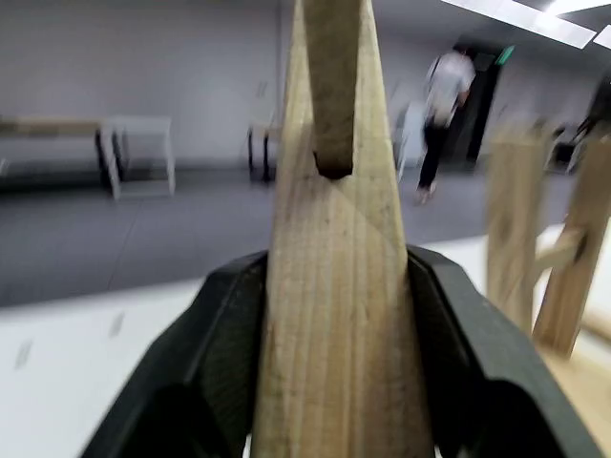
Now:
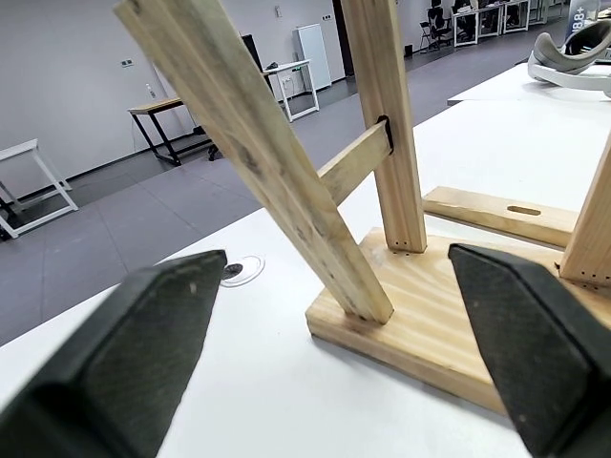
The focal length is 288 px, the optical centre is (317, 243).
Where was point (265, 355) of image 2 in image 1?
hidden
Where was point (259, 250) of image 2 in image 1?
hidden
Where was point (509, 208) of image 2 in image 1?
out of view
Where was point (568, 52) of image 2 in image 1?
out of view
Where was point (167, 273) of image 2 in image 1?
on the gripper
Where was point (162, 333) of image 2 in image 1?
on the gripper
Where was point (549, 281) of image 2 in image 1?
on the gripper
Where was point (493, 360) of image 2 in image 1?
on the gripper
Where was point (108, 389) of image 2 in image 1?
on the gripper
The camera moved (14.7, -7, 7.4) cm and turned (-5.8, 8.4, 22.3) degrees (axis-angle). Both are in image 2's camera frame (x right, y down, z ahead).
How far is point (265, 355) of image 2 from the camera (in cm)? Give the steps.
Match in image 1: hidden, so can't triangulate
Depth: about 26.9 cm
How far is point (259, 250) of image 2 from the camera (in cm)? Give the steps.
Match in image 1: hidden, so can't triangulate
Depth: about 41.0 cm
